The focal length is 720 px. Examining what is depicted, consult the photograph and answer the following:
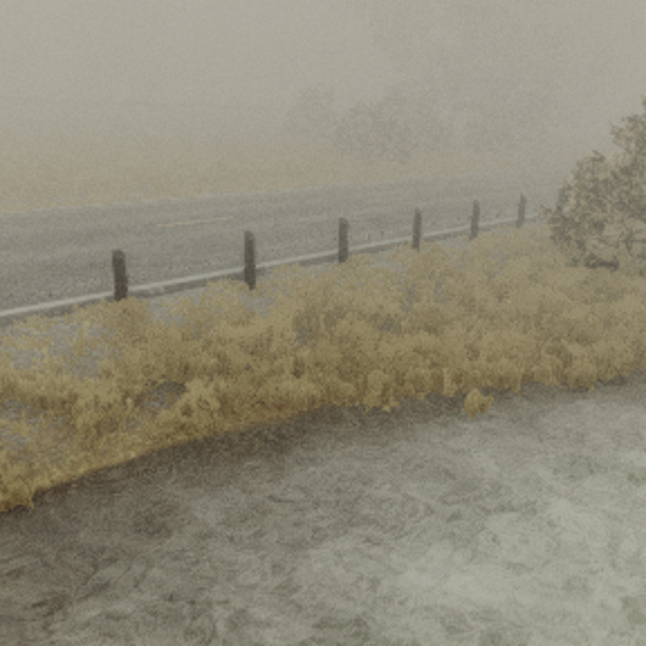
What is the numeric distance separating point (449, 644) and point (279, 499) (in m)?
2.46

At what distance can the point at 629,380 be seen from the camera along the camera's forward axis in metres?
10.5

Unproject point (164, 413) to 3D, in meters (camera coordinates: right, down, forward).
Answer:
(-1.74, 1.05, 8.27)

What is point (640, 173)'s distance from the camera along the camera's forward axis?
1566cm

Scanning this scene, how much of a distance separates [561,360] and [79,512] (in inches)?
290

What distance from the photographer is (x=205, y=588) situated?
594 cm

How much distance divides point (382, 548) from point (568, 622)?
1.78 meters

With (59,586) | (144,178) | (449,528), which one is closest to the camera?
(59,586)

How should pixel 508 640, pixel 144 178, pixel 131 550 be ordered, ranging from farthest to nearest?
pixel 144 178, pixel 131 550, pixel 508 640

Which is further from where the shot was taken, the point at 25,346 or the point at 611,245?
the point at 611,245

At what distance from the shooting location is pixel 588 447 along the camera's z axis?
27.8 ft

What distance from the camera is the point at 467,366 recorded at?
32.8 ft

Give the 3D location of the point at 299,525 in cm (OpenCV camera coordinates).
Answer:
(-20, 196, 681)

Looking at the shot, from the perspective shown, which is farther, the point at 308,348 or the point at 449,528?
the point at 308,348

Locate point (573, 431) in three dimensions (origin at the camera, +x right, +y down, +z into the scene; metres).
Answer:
(3.24, 1.42, 8.87)

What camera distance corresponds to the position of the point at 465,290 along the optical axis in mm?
13479

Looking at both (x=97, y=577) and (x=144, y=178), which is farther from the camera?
(x=144, y=178)

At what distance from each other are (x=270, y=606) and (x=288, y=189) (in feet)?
65.6

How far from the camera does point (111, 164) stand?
27149mm

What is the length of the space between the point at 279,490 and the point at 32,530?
2273 millimetres
